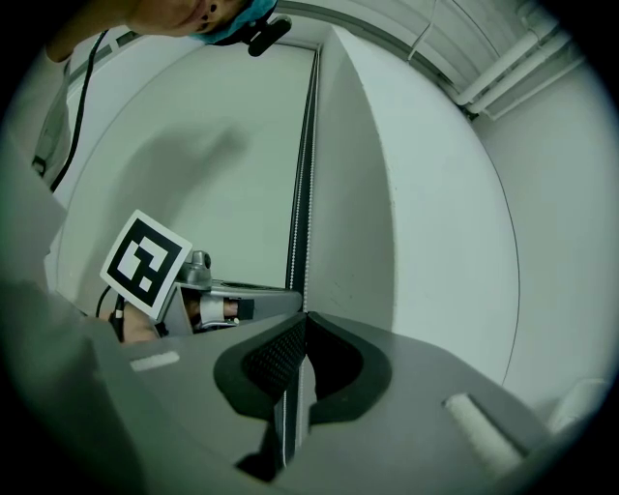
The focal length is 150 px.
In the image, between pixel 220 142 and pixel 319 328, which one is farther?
pixel 220 142

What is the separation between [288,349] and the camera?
0.270 feet

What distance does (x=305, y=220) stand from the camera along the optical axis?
11.31 inches

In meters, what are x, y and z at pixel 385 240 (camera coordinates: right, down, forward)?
(0.051, -0.003, 0.094)

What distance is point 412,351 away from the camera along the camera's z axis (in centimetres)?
5.2

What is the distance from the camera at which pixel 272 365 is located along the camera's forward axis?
66 millimetres

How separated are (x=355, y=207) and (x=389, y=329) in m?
0.10

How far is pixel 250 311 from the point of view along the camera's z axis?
121 mm

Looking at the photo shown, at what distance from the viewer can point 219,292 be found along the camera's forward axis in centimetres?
10.6

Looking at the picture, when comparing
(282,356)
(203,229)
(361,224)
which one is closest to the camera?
(282,356)

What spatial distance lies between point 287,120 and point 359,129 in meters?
0.31

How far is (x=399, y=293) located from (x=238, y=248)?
0.24m

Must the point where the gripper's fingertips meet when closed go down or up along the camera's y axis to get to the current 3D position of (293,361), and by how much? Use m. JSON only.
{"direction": "down", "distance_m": 0.030}

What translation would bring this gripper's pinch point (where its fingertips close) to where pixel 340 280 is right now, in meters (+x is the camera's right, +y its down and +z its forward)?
(0.035, -0.018, 0.028)

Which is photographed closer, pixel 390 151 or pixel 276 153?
pixel 390 151

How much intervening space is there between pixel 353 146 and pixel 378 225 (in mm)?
92

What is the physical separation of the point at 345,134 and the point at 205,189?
0.860 feet

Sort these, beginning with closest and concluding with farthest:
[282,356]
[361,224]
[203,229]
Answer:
[282,356] < [361,224] < [203,229]

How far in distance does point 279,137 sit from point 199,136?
0.19m

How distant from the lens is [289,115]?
12.70 inches

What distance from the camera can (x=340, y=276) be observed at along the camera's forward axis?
13.5 centimetres

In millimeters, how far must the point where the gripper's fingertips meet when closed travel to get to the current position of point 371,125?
174

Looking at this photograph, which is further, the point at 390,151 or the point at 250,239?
the point at 250,239

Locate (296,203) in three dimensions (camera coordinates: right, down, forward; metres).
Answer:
(-0.030, -0.081, 0.285)

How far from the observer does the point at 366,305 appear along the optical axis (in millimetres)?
102

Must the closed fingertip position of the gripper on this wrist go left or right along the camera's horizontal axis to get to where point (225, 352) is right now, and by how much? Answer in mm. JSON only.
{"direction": "left", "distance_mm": 32}

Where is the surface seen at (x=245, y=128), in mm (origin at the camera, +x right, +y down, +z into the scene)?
(-160, -281, 281)
